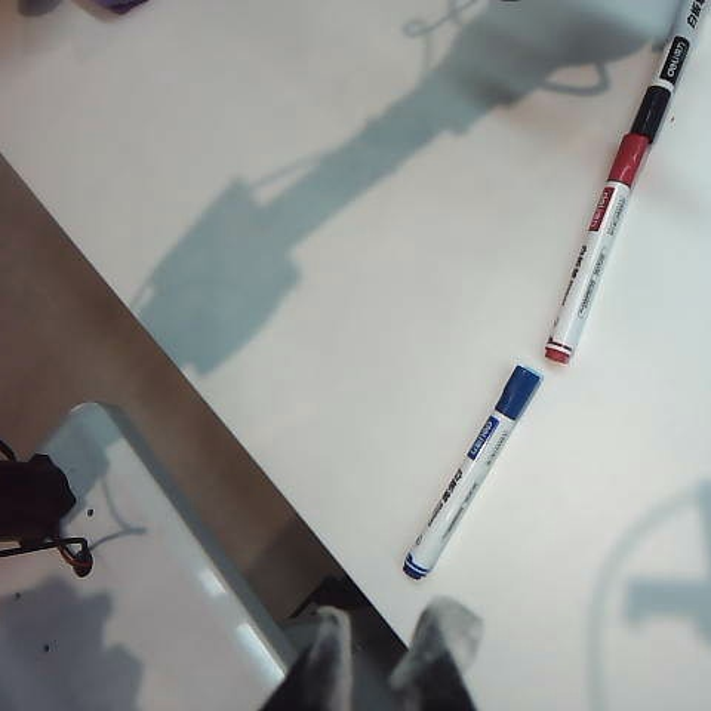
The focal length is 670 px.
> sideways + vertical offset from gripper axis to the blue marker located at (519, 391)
right: 1.8 in / down: 5.9 in
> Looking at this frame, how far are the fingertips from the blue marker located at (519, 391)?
12.3 in
